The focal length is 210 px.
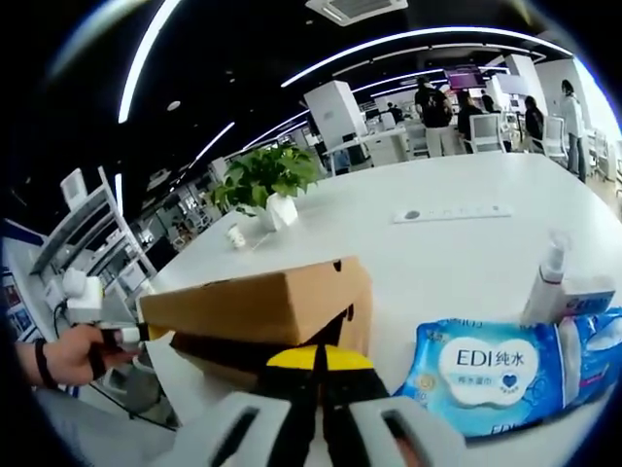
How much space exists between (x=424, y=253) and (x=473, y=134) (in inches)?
94.83

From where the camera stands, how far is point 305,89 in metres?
4.270

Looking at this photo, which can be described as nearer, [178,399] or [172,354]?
[178,399]

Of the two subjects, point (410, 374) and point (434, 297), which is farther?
point (434, 297)

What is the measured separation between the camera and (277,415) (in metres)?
0.050

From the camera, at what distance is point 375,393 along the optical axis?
0.206ft

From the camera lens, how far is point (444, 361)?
14.1cm

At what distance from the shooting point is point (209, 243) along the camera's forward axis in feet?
3.551

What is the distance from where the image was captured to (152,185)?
12.628 feet

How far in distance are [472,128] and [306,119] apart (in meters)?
4.882

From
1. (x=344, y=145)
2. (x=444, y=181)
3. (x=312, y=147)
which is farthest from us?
(x=312, y=147)

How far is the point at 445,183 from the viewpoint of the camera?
52.2 centimetres

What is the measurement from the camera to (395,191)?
0.611 meters

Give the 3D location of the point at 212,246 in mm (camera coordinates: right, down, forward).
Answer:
(-571, -18, 982)

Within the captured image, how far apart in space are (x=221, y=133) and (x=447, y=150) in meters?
4.999

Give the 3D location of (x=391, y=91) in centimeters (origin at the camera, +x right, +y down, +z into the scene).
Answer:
(224.6, -498.9, 475.0)

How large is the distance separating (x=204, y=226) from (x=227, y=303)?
5765mm

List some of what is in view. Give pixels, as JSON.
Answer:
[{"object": "white pump bottle", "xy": [546, 282]}]
